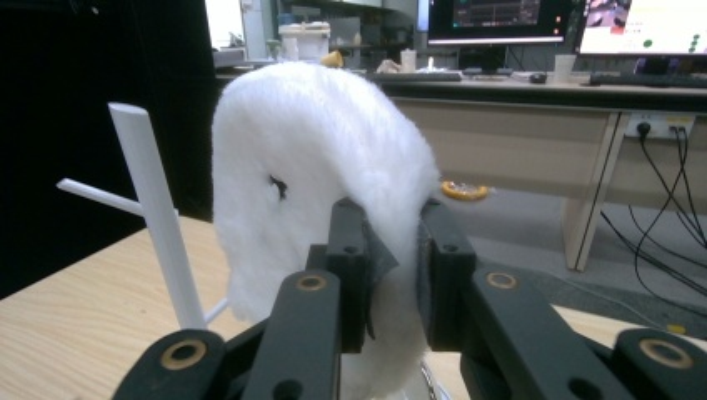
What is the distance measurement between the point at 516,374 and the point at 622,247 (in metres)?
1.901

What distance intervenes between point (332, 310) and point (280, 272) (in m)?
0.098

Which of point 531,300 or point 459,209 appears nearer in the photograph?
point 531,300

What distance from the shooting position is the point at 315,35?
184.1 centimetres

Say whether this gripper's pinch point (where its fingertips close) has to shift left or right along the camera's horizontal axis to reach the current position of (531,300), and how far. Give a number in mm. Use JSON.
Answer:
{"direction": "right", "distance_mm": 23}

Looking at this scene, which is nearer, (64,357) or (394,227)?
(394,227)

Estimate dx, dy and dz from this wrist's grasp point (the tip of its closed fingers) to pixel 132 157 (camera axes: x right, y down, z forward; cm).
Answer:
(-15.0, -3.4, 11.8)

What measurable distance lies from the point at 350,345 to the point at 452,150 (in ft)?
4.684

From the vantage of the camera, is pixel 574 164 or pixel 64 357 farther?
pixel 574 164

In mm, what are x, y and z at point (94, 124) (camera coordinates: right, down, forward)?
(-837, -245, 1163)

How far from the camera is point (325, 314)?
0.061 metres

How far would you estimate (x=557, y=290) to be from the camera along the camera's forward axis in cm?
132.7

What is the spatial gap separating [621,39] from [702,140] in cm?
46.6

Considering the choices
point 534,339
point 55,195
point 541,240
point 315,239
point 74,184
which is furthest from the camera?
point 541,240

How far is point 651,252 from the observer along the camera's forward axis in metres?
1.497

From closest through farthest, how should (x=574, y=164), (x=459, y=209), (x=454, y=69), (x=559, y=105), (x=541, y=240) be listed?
(x=559, y=105) → (x=574, y=164) → (x=541, y=240) → (x=454, y=69) → (x=459, y=209)

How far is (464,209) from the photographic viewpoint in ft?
6.329

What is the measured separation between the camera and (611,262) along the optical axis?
4.815 feet

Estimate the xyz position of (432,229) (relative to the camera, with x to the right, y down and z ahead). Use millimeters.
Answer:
(19, 7, 85)

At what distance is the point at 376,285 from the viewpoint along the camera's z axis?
0.090 m

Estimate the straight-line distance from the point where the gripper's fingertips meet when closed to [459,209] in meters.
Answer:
1.902

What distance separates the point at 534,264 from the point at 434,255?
1602mm

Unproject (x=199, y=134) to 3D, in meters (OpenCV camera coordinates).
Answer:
(-0.541, -0.232, 1.274)

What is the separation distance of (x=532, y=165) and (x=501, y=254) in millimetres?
425

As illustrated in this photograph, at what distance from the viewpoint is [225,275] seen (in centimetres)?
48.4

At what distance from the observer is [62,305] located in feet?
1.437

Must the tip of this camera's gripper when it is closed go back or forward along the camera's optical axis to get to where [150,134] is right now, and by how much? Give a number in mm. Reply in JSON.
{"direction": "forward", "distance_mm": 118}
